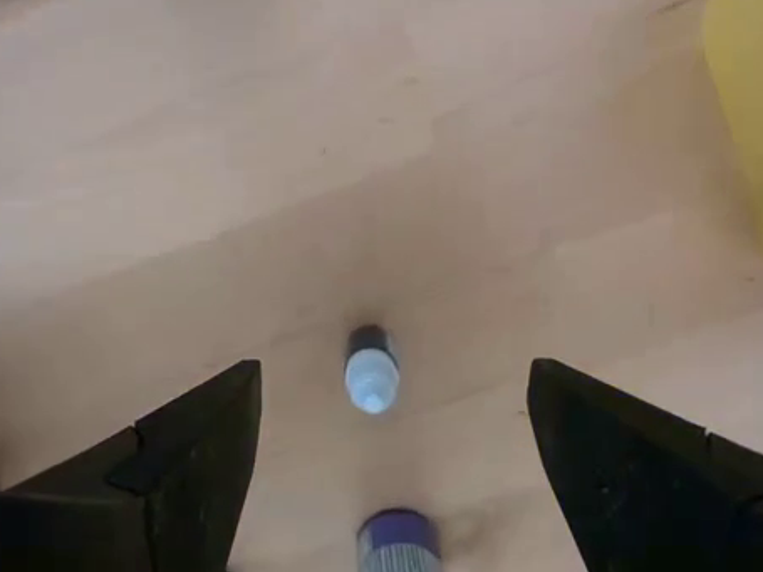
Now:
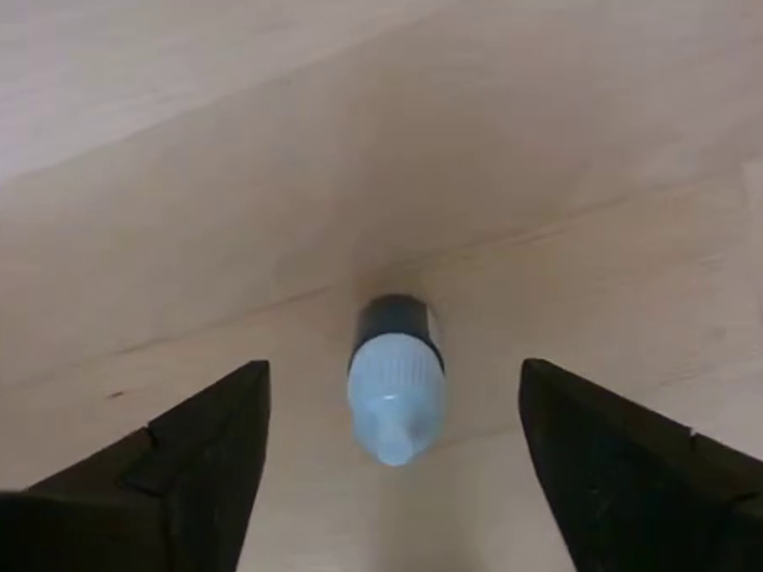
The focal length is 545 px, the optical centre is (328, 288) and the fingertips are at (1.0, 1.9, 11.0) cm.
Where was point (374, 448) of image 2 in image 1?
[362, 406]
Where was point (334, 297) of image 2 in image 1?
[332, 328]
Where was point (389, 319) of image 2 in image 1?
[366, 340]
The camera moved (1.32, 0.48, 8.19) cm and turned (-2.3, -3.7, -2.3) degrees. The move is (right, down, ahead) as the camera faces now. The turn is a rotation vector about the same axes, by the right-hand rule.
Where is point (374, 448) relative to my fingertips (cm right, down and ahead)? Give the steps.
Same point in image 1: (362, 406)
Lens distortion: small
Corrected for the turn = (362, 406) rotated by (2.3, 3.7, 2.3) degrees = (393, 386)
Disparity in y = 386 − 448 = -62 px
Pixels from centre = 386 − 288 = 98 px
Depth = (focal length × move down − pixels from centre × move ahead) ÷ disparity = (545 × 0.48 − 98 × 8.19) ÷ (-62) = (261.6 − 802.62) ÷ (-62) = -541.02 ÷ (-62) = 8.7 cm
Right of the camera = (x − centre x) × depth ÷ focal length = (374 − 328) × 8.7 ÷ 545 = 0.7 cm
Down from the camera = (y − centre y) × depth ÷ focal length = (448 − 288) × 8.7 ÷ 545 = 2.6 cm
From the fingertips = (right, down, depth) − fingertips = (0.7, 2.6, 8.7) − (1.0, 1.9, 11.0) = (-0.3, 0.7, -2.3) cm
Would closing now pinch that exact spot? yes
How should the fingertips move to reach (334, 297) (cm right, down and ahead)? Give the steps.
Same point in image 1: (332, 328)
Lens distortion: small
Corrected for the turn = (332, 328) rotated by (2.3, 3.7, 2.3) degrees = (366, 307)
Disparity in x = 366 − 334 = 32 px
Pixels from centre = 366 − 328 = 38 px
Depth = (focal length × move right − pixels from centre × move ahead) ÷ disparity = (545 × 1.32 − 38 × 8.19) ÷ 32 = (719.4 − 311.22) ÷ 32 = 408.18 ÷ 32 = 12.8 cm
Right of the camera = (x − centre x) × depth ÷ focal length = (334 − 328) × 12.8 ÷ 545 = 0.1 cm
Down from the camera = (y − centre y) × depth ÷ focal length = (297 − 288) × 12.8 ÷ 545 = 0.2 cm
From the fingertips = (right, down, depth) − fingertips = (0.1, 0.2, 12.8) − (1.0, 1.9, 11.0) = (-0.9, -1.7, 1.8) cm
Would closing now pinch that exact spot? no
